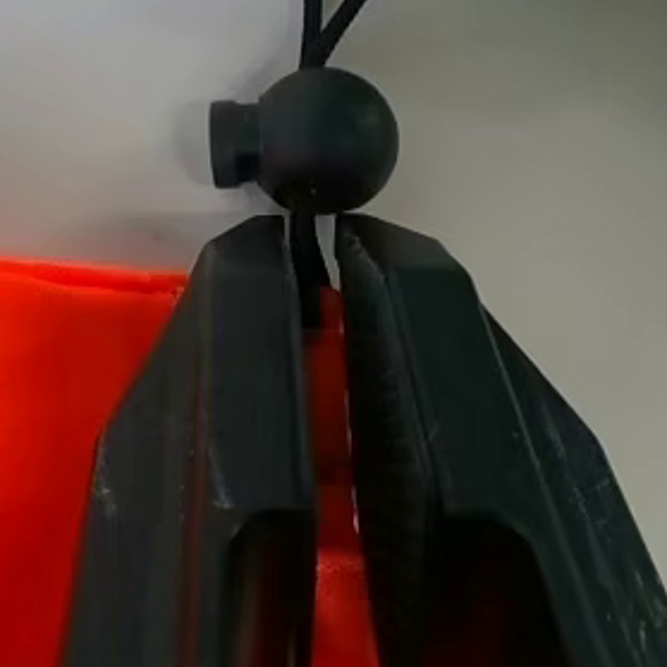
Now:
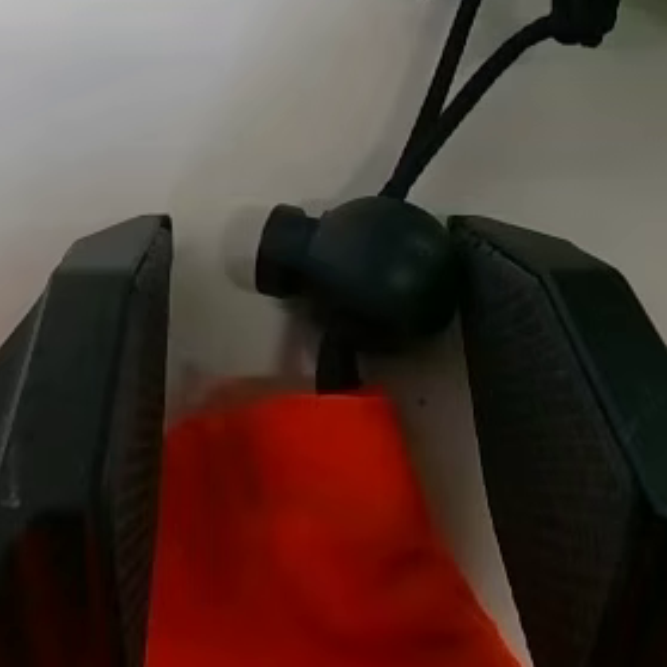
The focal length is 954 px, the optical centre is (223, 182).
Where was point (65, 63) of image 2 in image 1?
out of view
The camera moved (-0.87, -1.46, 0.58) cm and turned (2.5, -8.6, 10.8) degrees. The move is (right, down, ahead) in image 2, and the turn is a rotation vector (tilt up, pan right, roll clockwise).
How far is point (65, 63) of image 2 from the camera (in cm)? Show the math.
Match in image 1: out of view, so can't triangulate
Depth by eye ~ 11.8 cm
